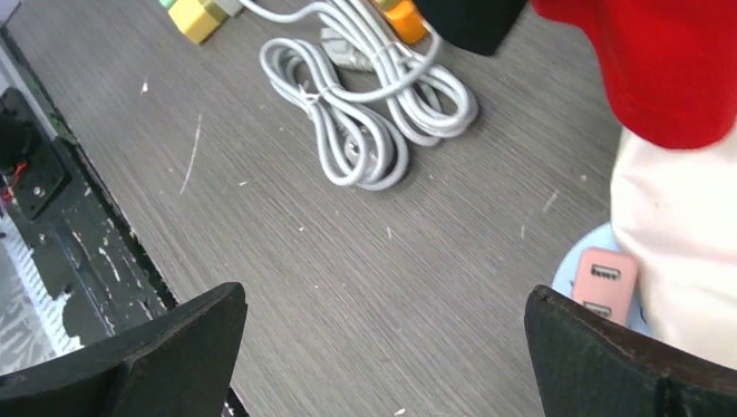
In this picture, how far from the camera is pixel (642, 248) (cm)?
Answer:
Approximately 23.4 cm.
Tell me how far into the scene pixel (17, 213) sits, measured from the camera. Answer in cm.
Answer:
Looks like 56.2 cm.
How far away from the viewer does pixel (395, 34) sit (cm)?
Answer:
I'd say 37.6 cm.
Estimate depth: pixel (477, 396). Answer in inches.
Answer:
Estimated at 11.6 in.
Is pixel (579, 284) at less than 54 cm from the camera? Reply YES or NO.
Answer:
YES
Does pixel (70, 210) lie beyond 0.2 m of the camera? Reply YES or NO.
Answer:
YES
